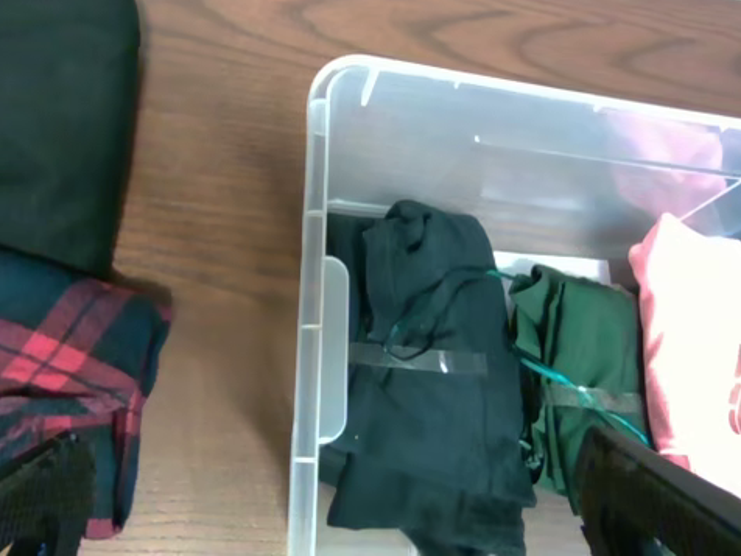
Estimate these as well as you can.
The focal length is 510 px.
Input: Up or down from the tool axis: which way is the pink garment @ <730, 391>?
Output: Down
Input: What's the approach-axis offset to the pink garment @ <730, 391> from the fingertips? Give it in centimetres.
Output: Approximately 17.1 cm
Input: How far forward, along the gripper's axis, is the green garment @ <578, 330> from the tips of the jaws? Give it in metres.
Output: Approximately 0.188 m
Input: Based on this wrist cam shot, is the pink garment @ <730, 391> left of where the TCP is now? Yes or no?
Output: No
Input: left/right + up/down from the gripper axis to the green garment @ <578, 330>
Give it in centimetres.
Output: 15.3 cm to the right and 9.1 cm down
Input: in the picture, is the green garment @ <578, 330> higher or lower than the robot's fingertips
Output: Higher
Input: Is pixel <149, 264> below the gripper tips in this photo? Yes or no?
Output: No
